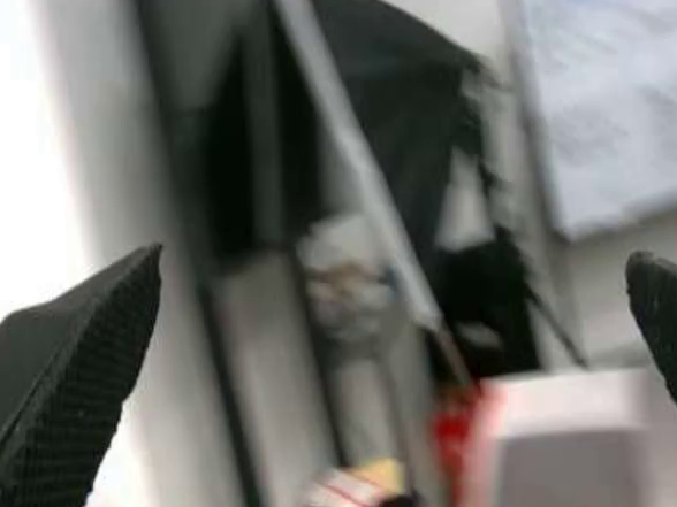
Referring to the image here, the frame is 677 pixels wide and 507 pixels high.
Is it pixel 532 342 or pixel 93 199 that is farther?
pixel 532 342

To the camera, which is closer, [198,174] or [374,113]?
[198,174]

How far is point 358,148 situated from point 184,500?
0.621 metres

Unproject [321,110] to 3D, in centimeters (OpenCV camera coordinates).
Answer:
(-3.8, -24.9, 127.8)

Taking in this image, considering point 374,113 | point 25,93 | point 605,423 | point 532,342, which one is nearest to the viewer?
point 605,423

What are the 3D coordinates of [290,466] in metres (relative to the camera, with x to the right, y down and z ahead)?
(-0.103, 0.347, 1.213)

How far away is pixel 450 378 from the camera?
111.50 inches

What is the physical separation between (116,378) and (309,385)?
1.300 metres

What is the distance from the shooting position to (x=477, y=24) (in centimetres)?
241.7

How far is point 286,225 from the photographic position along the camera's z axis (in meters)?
1.046

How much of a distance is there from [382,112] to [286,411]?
541 millimetres

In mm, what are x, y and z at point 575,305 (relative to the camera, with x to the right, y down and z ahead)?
(1108, 181, 2575)

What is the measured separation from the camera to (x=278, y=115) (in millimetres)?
1069

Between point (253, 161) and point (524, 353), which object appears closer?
point (253, 161)

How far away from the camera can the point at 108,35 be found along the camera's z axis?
0.934 metres

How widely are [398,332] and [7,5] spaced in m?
1.723

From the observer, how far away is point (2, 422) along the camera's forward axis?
0.074 metres

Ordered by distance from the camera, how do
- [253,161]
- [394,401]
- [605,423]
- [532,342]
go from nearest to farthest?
[605,423]
[253,161]
[394,401]
[532,342]

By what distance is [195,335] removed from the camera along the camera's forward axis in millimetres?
1021

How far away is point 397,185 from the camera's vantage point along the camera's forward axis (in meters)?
1.237

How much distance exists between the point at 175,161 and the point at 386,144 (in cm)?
52.7

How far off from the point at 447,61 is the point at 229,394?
2.489 ft

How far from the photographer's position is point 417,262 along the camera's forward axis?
124.8 cm
